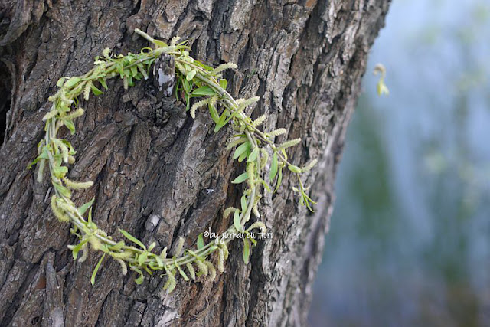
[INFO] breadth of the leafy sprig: 0.261 m.
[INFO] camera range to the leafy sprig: 0.693 m.
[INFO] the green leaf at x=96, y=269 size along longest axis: 0.030 m.
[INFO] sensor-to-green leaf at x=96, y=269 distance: 0.641 m.
